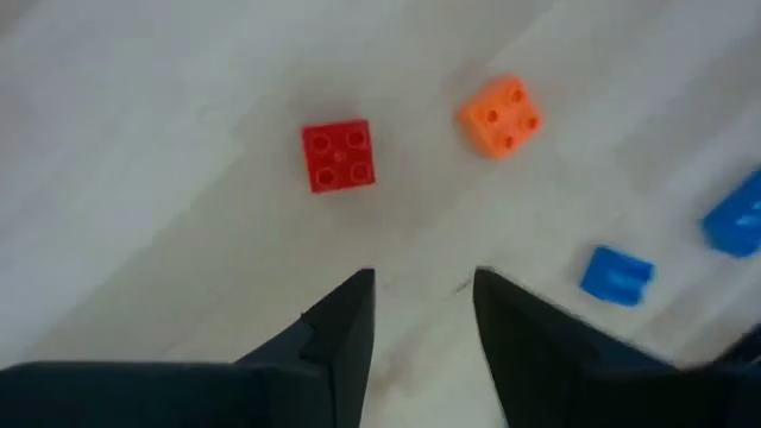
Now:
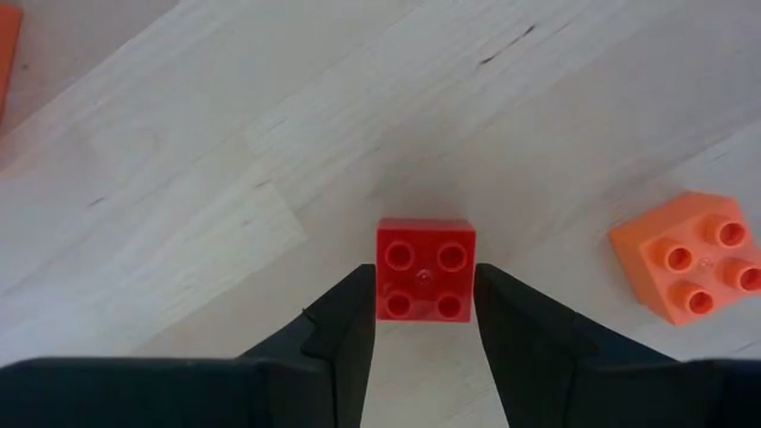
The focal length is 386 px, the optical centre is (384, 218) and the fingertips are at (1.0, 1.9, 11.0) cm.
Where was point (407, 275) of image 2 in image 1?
[327, 156]
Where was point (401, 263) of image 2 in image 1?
[322, 148]
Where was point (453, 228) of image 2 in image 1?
[353, 121]
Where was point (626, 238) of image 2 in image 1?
[463, 111]
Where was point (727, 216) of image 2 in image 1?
[514, 87]
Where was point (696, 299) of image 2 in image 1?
[506, 140]
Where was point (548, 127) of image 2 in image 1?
[406, 41]
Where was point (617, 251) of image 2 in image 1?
[460, 121]
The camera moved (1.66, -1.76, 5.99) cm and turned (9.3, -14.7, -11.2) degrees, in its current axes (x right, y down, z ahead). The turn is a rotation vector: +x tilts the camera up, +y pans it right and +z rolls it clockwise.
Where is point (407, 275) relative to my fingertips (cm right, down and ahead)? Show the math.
Same point in image 1: (327, 156)
Lens distortion: small
Corrected for the turn = (327, 156) rotated by (-9.3, 14.7, 11.2) degrees = (433, 219)
Parallax in y = 219 - 275 = -56 px
Pixels from centre = 219 - 218 = 1 px
Depth = (focal length * move down - pixels from centre * move ahead) / parallax = (386 * (-1.76) - 1 * 5.99) / (-56) = (-679.36 - 5.99) / (-56) = -685.35 / (-56) = 12.2 cm
Right of the camera = (x - centre x) * depth / focal length = (407 - 384) * 12.2 / 386 = 0.7 cm
Down from the camera = (y - centre y) * depth / focal length = (275 - 218) * 12.2 / 386 = 1.8 cm
From the fingertips = (right, down, depth) - fingertips = (0.7, 1.8, 12.2) - (1.0, 1.9, 11.0) = (-0.3, -0.1, 1.2) cm
Would closing now pinch that exact spot? maybe
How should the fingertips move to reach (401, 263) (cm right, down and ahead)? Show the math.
Same point in image 1: (322, 148)
Lens distortion: small
Corrected for the turn = (322, 148) rotated by (-9.3, 14.7, 11.2) degrees = (430, 211)
Parallax in y = 211 - 263 = -52 px
Pixels from centre = 211 - 218 = -7 px
Depth = (focal length * move down - pixels from centre * move ahead) / parallax = (386 * (-1.76) - (-7) * 5.99) / (-52) = (-679.36 - (-41.93)) / (-52) = -637.43 / (-52) = 12.3 cm
Right of the camera = (x - centre x) * depth / focal length = (401 - 384) * 12.3 / 386 = 0.5 cm
Down from the camera = (y - centre y) * depth / focal length = (263 - 218) * 12.3 / 386 = 1.4 cm
From the fingertips = (right, down, depth) - fingertips = (0.5, 1.4, 12.3) - (1.0, 1.9, 11.0) = (-0.5, -0.5, 1.3) cm
Would closing now pinch that exact spot? maybe
